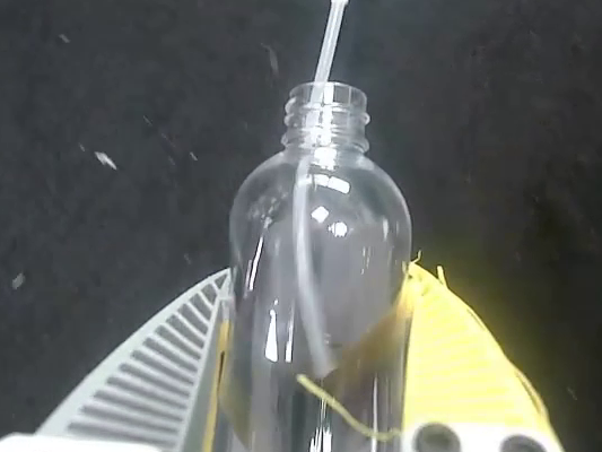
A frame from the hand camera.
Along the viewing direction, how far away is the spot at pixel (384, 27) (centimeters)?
12.7
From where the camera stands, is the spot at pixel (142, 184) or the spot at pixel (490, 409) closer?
spot at pixel (490, 409)
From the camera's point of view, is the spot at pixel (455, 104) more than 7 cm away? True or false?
True.
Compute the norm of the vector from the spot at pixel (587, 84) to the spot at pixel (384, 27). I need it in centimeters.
5.2
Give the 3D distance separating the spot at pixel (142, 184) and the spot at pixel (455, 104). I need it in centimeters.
8.4
